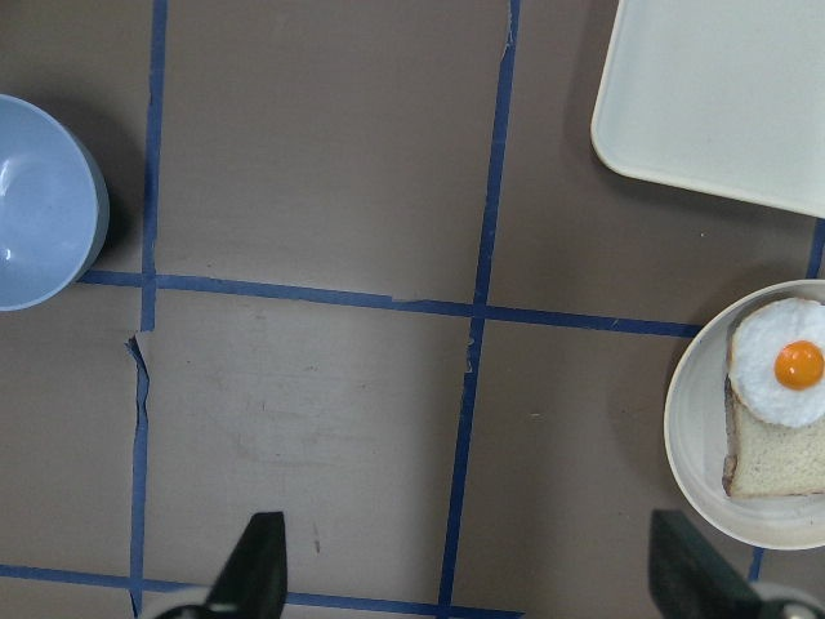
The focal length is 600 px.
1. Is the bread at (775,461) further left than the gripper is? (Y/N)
N
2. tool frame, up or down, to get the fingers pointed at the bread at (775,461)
down
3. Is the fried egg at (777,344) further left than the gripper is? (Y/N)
N
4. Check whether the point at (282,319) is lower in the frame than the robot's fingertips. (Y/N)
N
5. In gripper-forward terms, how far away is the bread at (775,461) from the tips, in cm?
26.8
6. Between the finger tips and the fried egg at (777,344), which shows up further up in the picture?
the fried egg at (777,344)
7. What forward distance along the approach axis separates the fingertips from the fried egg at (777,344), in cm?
25.5
